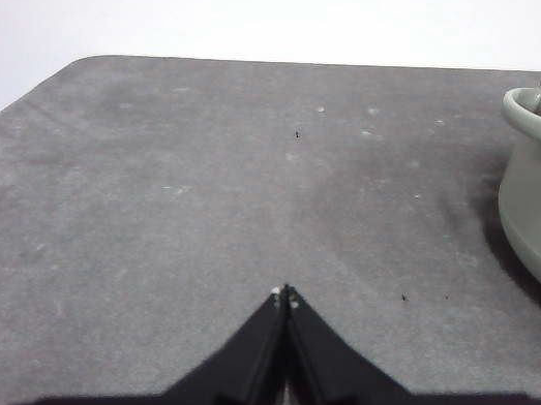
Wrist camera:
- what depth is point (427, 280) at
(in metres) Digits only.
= 0.314
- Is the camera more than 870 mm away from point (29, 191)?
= nope
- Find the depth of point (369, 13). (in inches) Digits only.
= 27.4
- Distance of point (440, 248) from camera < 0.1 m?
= nope
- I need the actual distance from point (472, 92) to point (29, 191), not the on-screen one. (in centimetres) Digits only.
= 54.3
